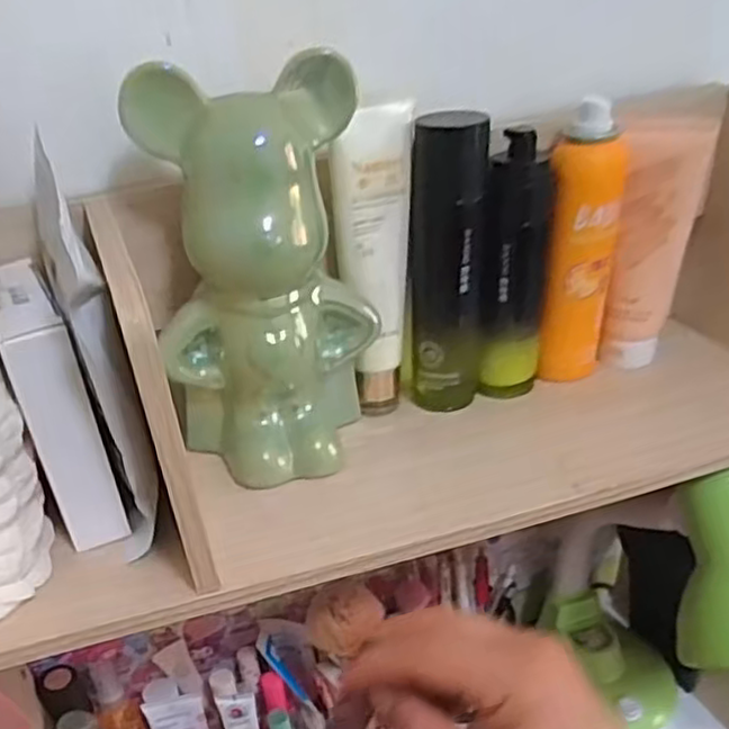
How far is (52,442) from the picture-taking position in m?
0.357

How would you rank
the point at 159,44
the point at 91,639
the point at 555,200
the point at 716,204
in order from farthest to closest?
the point at 716,204
the point at 555,200
the point at 159,44
the point at 91,639

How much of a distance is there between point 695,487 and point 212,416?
299 millimetres

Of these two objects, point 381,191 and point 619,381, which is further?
point 619,381

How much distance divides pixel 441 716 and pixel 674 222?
12.96 inches

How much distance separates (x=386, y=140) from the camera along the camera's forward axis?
444 mm

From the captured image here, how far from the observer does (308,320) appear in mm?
431

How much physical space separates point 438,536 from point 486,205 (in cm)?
18.9

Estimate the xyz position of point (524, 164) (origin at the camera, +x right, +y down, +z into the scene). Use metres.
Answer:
(0.086, -0.102, 0.463)

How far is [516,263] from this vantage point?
1.592ft

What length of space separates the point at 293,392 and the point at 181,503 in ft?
0.427

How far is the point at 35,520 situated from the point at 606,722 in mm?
285

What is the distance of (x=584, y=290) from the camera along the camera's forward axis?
1.622 ft

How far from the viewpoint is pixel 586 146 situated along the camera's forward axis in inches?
18.52

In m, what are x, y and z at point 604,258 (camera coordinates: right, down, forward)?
(0.140, -0.056, 0.486)

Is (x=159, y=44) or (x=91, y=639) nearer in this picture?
(x=91, y=639)

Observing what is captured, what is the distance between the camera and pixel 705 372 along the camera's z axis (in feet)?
1.668

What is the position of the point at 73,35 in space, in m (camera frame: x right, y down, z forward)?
(-0.140, -0.149, 0.401)

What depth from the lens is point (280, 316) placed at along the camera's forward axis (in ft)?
1.394

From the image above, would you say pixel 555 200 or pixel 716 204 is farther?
pixel 716 204

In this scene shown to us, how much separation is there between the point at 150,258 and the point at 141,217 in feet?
0.068

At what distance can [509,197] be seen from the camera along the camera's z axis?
1.542 feet

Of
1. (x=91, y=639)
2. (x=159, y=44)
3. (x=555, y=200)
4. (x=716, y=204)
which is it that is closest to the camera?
(x=91, y=639)
